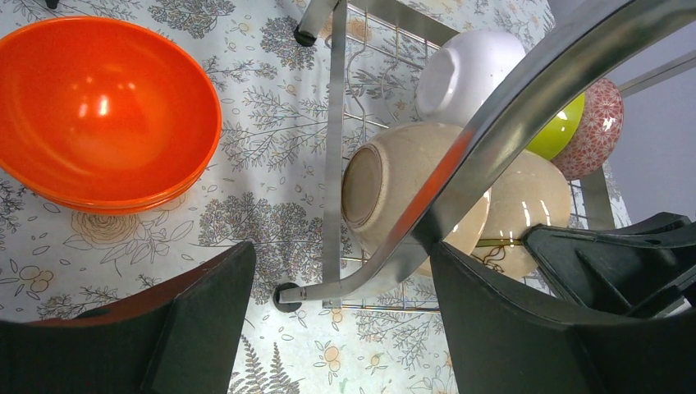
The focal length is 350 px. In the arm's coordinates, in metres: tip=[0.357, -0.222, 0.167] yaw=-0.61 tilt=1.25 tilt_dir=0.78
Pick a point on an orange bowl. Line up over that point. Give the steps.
Orange bowl: at (98, 107)
Where the gripper would land: (253, 280)
Error right in the picture ≈ -0.115 m
Error up in the picture ≈ 0.088 m
Picture right, in the arm's axes = (cos(yaw), sin(yaw)) = (cos(-0.61), sin(-0.61)) = (0.820, -0.573)
Picture up, in the arm's axes = (-sin(yaw), cos(yaw)) = (0.573, 0.820)
Move = error right · picture right + error up · picture up = -0.115 · (0.820, -0.573) + 0.088 · (0.573, 0.820) = (-0.044, 0.138) m
Target = tip + move = (0.357, -0.222) + (-0.044, 0.138) = (0.313, -0.084) m
Length of the move = √((-0.044)² + 0.138²) = 0.145 m
Already lined up (within 0.02 m)? 0.145 ≥ 0.02, so no
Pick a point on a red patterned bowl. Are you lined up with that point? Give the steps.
Red patterned bowl: at (599, 119)
Where the gripper would land: (253, 280)
Error right in the picture ≈ 0.269 m
Error up in the picture ≈ 0.147 m
Picture right, in the arm's axes = (cos(yaw), sin(yaw)) = (cos(-0.61), sin(-0.61)) = (0.820, -0.573)
Picture up, in the arm's axes = (-sin(yaw), cos(yaw)) = (0.573, 0.820)
Move = error right · picture right + error up · picture up = 0.269 · (0.820, -0.573) + 0.147 · (0.573, 0.820) = (0.305, -0.034) m
Target = tip + move = (0.357, -0.222) + (0.305, -0.034) = (0.662, -0.256) m
Length of the move = √(0.305² + (-0.034)²) = 0.307 m
Lined up (within 0.02 m)? 0.307 ≥ 0.02, so no
